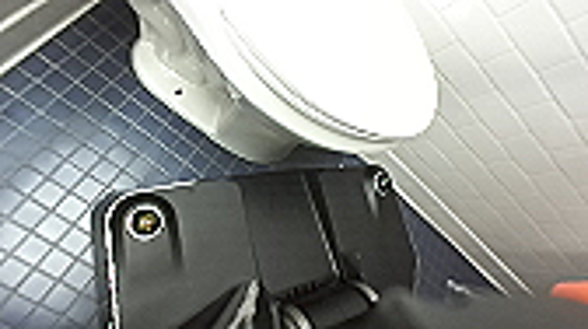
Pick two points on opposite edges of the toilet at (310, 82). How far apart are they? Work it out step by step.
Real span ≈ 69.6 cm
Edge pixels: (145, 82), (435, 82)
Span in pixels = 435 − 145 = 290 px
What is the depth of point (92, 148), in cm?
72.1
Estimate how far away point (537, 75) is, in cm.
66.6
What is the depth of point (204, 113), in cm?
85.6
